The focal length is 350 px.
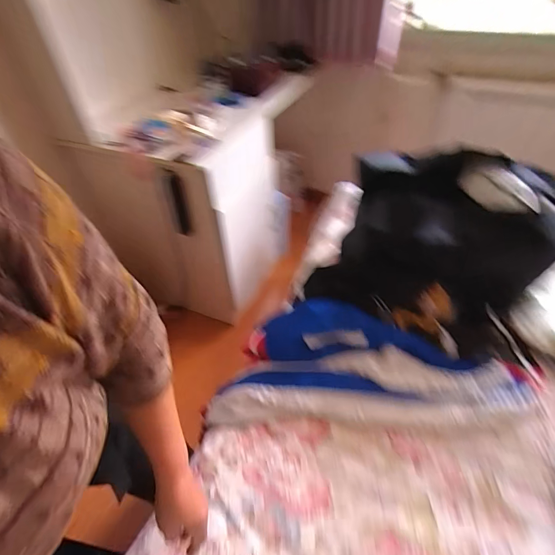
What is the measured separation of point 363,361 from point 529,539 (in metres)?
0.397

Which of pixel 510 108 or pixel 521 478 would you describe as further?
pixel 510 108

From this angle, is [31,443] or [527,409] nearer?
[31,443]

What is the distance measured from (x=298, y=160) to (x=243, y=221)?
0.799 m

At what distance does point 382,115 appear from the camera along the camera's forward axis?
64.61 inches

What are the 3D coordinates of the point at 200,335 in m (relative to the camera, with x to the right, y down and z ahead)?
(-0.343, 0.256, 1.565)

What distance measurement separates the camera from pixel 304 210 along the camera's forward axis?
2.170 m

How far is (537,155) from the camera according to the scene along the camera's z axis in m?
1.480

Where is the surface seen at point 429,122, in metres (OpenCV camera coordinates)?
(0.689, -0.705, 1.598)

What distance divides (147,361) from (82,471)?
0.141m

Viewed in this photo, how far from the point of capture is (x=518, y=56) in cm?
127.9

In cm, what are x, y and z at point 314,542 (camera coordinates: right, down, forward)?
(6.4, 45.8, 60.8)

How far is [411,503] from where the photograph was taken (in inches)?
25.50

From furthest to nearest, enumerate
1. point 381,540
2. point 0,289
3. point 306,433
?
point 306,433
point 381,540
point 0,289

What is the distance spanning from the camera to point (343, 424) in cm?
74.2

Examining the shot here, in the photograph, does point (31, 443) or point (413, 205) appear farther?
point (413, 205)

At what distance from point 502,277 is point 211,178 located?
2.661 ft

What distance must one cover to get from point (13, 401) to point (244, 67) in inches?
55.07

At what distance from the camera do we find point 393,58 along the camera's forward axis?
139.6cm

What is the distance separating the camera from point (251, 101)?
127.5cm

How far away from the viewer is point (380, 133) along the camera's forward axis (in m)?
1.721

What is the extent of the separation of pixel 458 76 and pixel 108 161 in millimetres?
1351

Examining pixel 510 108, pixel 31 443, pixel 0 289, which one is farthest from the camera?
pixel 510 108
